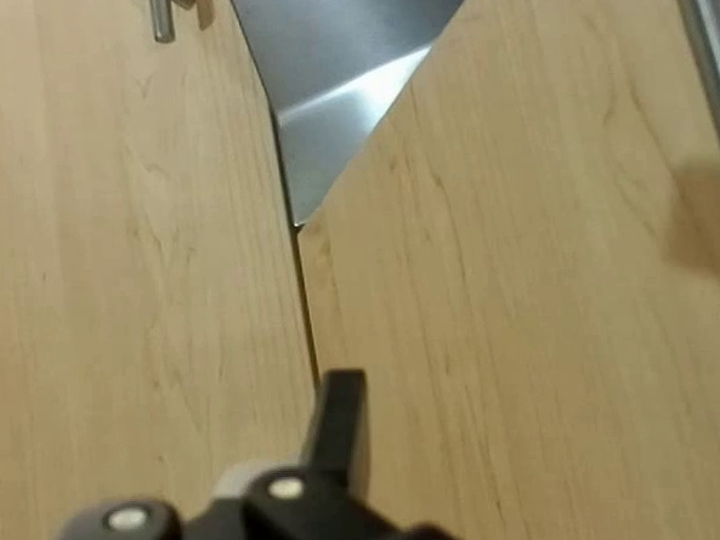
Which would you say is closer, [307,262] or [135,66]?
[307,262]

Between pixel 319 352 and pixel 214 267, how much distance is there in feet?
0.332

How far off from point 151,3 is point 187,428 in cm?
24.6

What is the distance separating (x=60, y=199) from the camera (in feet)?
1.967

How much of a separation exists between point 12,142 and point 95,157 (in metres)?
0.084

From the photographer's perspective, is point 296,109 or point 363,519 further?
point 296,109

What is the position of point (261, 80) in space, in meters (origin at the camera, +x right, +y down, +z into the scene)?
(-0.051, -0.100, 0.485)

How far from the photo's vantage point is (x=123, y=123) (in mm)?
579

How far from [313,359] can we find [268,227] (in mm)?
81

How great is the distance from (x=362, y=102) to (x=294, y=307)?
0.115 meters

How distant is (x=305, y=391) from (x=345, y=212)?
0.099 m

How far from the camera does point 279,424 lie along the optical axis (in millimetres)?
473

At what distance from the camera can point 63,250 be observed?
0.588 meters

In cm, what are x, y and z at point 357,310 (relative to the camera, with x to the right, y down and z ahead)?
(-0.1, 1.9, 42.7)

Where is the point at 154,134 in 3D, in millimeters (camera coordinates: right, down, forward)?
(-123, -82, 562)

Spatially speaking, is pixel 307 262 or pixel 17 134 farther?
pixel 17 134

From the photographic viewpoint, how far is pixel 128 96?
58.0cm

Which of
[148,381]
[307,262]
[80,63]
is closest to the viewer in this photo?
[307,262]

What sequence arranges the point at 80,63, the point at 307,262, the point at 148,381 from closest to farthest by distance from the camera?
the point at 307,262 < the point at 148,381 < the point at 80,63

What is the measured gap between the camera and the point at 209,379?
505 mm

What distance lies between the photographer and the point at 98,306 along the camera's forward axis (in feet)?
1.846

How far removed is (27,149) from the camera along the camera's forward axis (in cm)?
62.5

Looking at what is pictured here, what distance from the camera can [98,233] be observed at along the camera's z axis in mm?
574
